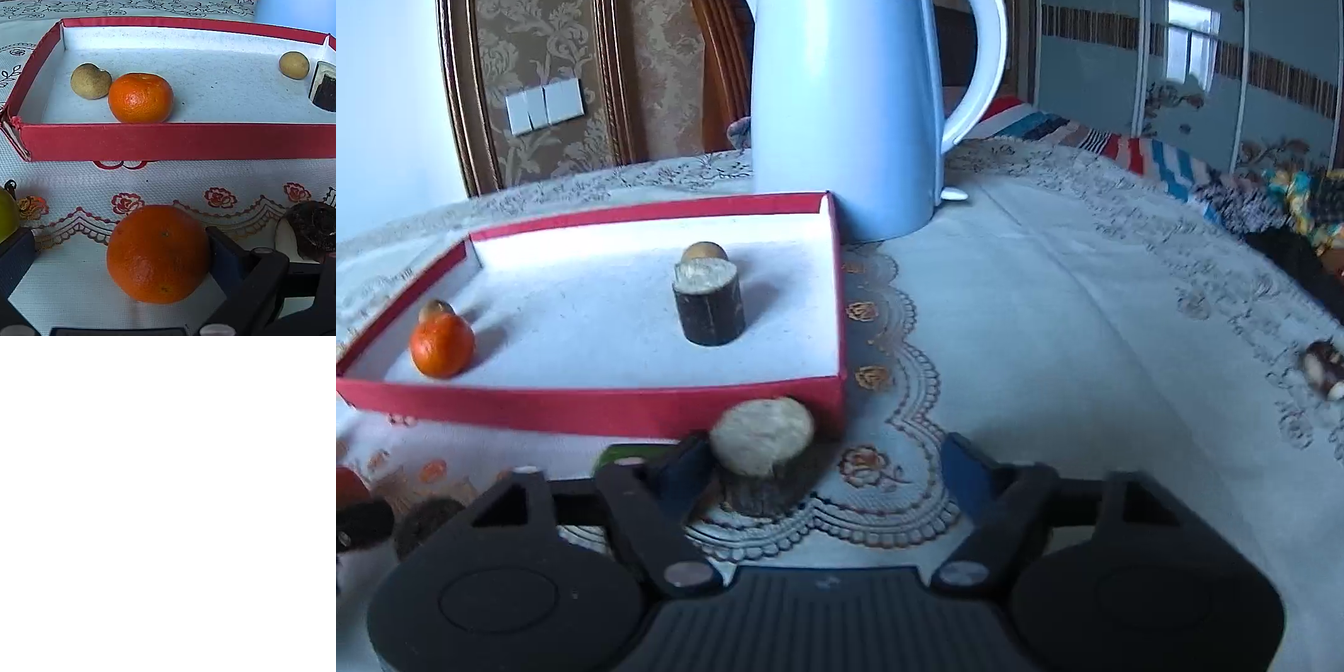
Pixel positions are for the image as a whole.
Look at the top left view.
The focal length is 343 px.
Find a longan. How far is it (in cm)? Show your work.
Location: (91, 80)
Edge pixels: (82, 97), (97, 68)
Apparent size = √((97 - 82)² + (97 - 68)²) = 33 px
Real size ≈ 2.6 cm
Distance from the camera = focal length · real size / apparent size = 343 · 2.6 / 33 = 27.0 cm
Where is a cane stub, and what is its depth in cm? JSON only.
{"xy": [330, 85], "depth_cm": 24.8}
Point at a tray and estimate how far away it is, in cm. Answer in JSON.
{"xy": [213, 139], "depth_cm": 19.9}
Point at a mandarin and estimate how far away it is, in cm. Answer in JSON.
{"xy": [141, 98], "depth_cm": 22.3}
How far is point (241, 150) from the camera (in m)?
0.21
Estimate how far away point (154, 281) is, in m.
0.12
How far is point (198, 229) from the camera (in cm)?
13.1
